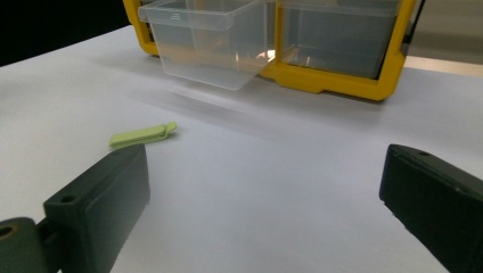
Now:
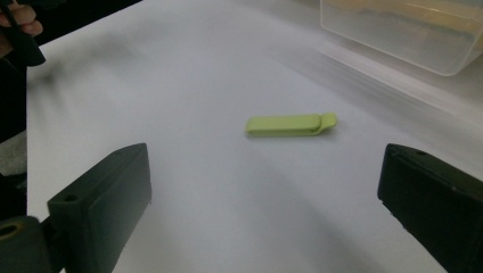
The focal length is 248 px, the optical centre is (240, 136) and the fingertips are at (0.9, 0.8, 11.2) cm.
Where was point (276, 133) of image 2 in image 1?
[134, 141]
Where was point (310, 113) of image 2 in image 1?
[158, 124]
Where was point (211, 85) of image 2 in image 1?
[79, 120]
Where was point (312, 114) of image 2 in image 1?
[160, 125]
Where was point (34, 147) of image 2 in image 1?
out of view
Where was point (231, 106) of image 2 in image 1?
[98, 130]
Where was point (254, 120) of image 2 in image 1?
[116, 135]
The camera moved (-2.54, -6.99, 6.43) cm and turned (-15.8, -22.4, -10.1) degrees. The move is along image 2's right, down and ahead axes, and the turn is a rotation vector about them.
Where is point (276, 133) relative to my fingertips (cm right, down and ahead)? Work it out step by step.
Same point in image 1: (134, 141)
Lens distortion: small
With the camera's turn undone = (134, 141) rotated by (15.8, 22.4, 10.1) degrees = (242, 63)
Parallax in y = 63 - 133 = -70 px
Pixels from centre = 63 - 136 = -73 px
Depth = (focal length * move down - pixels from centre * move ahead) / parallax = (248 * (-6.99) - (-73) * 6.43) / (-70) = (-1733.52 - (-469.39)) / (-70) = -1264.13 / (-70) = 18.1 cm
Right of the camera = (x - centre x) * depth / focal length = (276 - 240) * 18.1 / 248 = 2.6 cm
Down from the camera = (y - centre y) * depth / focal length = (133 - 136) * 18.1 / 248 = -0.2 cm
Offset = (right, down, depth) - fingertips = (2.6, -0.2, 18.1) - (0.9, 0.8, 11.2) = (1.7, -1.0, 6.9) cm
Would the fingertips close on that exact spot? no
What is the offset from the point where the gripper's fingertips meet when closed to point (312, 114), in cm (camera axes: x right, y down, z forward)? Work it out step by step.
Same point in image 1: (160, 125)
Lens distortion: small
With the camera's turn undone = (160, 125) rotated by (15.8, 22.4, 10.1) degrees = (268, 50)
Parallax in y = 50 - 114 = -64 px
Pixels from centre = 50 - 136 = -86 px
Depth = (focal length * move down - pixels from centre * move ahead) / parallax = (248 * (-6.99) - (-86) * 6.43) / (-64) = (-1733.52 - (-552.98)) / (-64) = -1180.54 / (-64) = 18.4 cm
Right of the camera = (x - centre x) * depth / focal length = (312 - 240) * 18.4 / 248 = 5.3 cm
Down from the camera = (y - centre y) * depth / focal length = (114 - 136) * 18.4 / 248 = -1.6 cm
Offset = (right, down, depth) - fingertips = (5.3, -1.6, 18.4) - (0.9, 0.8, 11.2) = (4.4, -2.4, 7.2) cm
Would the fingertips close on that exact spot? no
